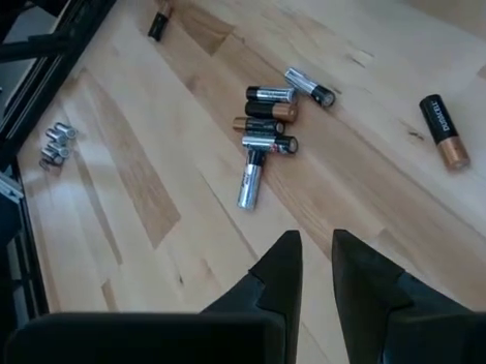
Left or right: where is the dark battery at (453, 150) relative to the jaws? Right, that's it.
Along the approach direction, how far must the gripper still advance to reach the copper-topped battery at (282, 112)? Around 18.3 cm forward.
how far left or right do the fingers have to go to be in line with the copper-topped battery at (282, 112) For the copper-topped battery at (282, 112): 1.0 cm to the left.
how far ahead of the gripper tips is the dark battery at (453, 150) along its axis 9.9 cm from the fingertips.
